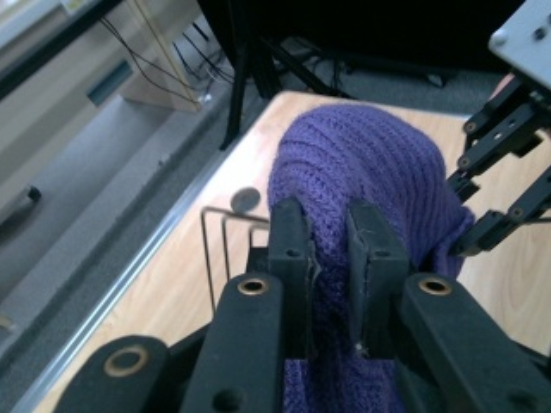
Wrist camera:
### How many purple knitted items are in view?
There is one purple knitted item.

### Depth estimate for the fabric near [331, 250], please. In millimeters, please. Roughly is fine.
93

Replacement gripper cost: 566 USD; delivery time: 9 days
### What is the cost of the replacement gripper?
The replacement gripper costs 566 USD.

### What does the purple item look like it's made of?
It looks like it's made of knitted yarn.

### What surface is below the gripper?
A light wood-look tabletop

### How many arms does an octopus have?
An octopus has eight arms.

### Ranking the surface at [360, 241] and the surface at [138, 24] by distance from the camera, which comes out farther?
surface at [138, 24]

